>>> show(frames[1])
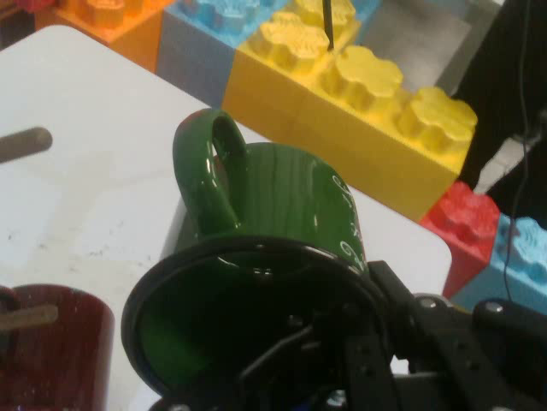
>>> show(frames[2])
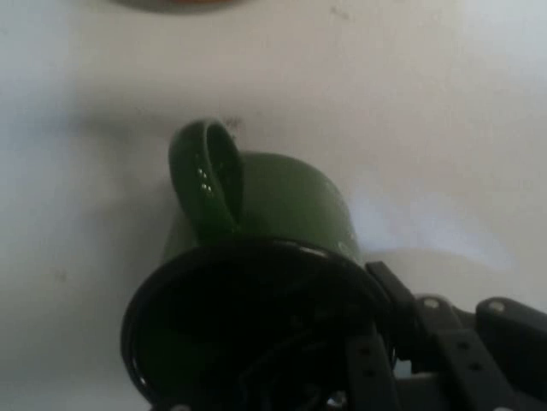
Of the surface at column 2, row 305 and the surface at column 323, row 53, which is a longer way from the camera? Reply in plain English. I think the surface at column 2, row 305.
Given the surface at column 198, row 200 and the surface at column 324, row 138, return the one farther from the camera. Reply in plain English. The more distant is the surface at column 324, row 138.
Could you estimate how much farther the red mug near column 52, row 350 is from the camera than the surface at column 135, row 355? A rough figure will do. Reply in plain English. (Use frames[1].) Looks like 15 cm.
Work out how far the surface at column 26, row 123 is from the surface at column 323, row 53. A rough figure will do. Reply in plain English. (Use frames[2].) Estimated: 13 cm.
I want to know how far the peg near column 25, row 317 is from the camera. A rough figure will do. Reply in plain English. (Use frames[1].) Roughly 27 cm from the viewpoint.
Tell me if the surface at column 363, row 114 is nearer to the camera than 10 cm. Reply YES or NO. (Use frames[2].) NO
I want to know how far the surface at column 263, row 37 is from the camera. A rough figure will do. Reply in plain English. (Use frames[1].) Estimated at 103 cm.
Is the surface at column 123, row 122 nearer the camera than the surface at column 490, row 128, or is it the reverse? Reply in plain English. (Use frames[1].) The closer one is the surface at column 123, row 122.
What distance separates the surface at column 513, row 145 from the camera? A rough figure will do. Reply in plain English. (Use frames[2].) Somewhere near 23 cm.
